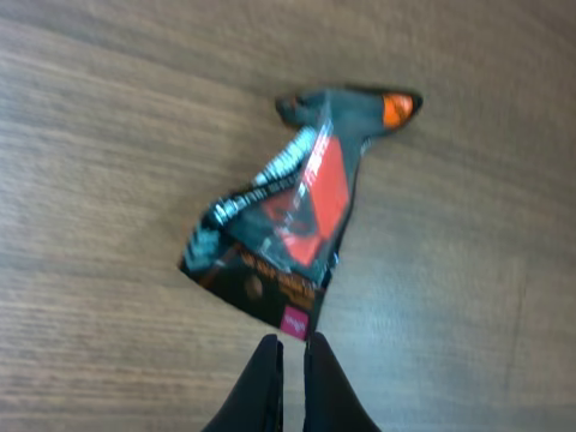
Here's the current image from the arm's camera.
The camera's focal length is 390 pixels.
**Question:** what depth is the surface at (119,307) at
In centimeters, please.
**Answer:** 17.3 centimeters

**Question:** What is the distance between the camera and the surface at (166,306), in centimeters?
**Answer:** 18.0 centimeters

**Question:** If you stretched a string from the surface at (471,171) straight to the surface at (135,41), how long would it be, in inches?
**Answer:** 8.2 inches

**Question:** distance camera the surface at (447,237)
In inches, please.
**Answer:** 9.4 inches

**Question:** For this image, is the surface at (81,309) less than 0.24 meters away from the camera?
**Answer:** yes

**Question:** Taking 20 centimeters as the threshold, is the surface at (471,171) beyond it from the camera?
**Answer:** yes

